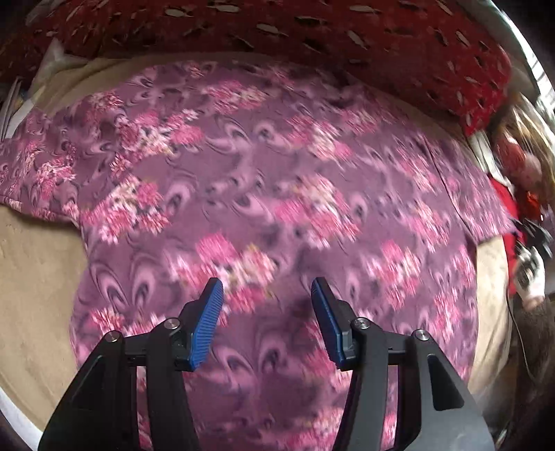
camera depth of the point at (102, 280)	10 centimetres.
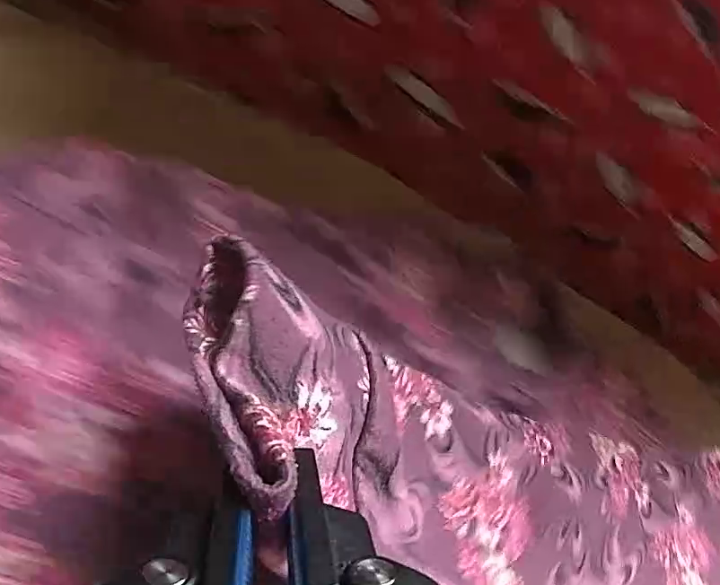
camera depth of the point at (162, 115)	26 centimetres.
